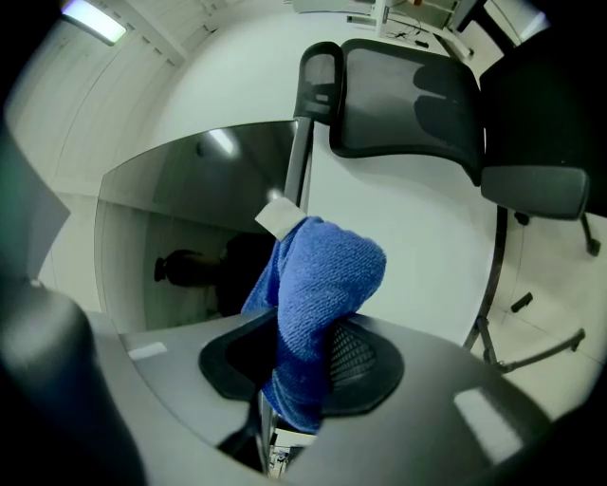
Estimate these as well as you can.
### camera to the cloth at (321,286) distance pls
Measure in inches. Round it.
approx. 3 inches

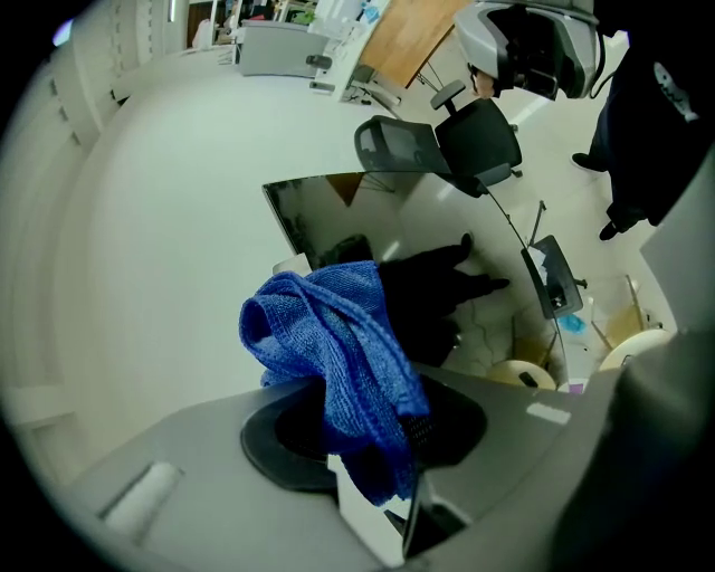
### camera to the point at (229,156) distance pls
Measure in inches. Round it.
approx. 21 inches

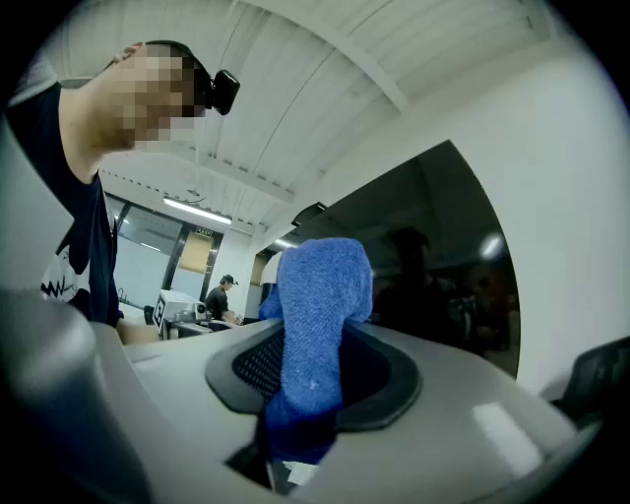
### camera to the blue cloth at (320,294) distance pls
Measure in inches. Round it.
approx. 3 inches

